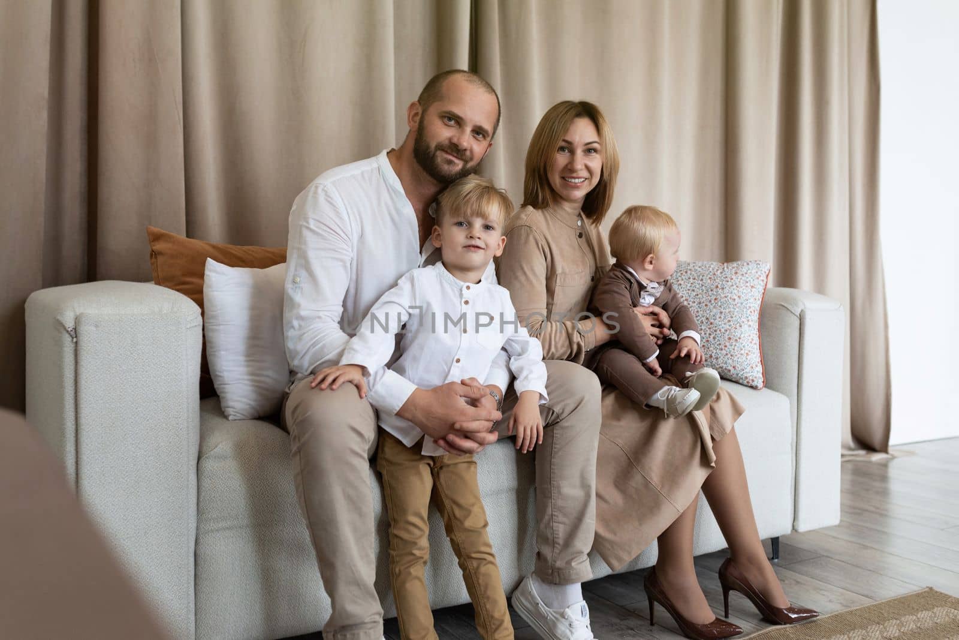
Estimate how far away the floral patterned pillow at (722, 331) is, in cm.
211.7
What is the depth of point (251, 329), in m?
1.685
